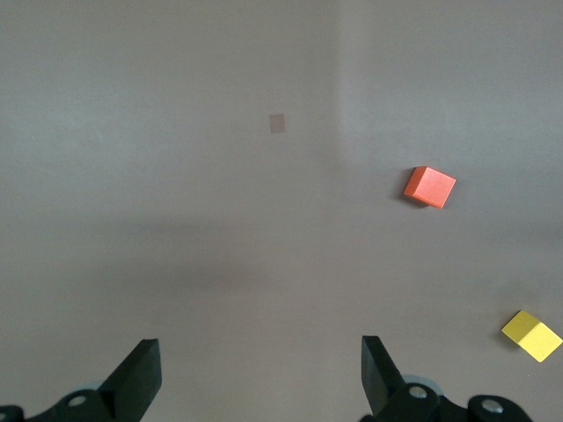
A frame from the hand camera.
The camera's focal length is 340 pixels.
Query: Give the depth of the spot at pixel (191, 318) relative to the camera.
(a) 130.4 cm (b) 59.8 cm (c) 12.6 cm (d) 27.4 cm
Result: b
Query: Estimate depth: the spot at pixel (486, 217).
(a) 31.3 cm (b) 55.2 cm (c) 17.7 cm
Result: b
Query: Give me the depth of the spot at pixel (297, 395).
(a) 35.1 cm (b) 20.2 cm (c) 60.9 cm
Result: c
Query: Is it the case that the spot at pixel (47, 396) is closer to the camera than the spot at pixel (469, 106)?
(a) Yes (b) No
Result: b
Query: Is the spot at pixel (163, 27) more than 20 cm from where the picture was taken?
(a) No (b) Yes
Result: b
